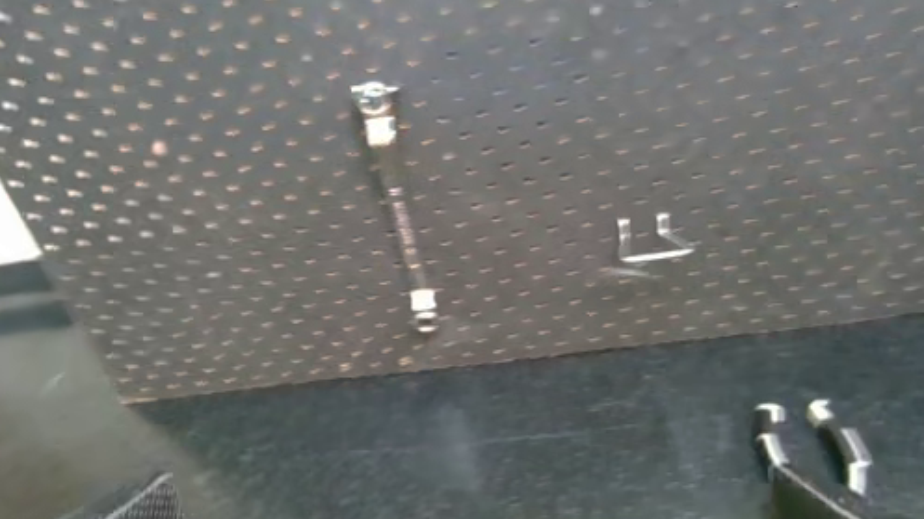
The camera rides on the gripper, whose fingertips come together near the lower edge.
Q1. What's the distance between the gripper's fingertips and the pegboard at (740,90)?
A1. Roughly 375 millimeters.

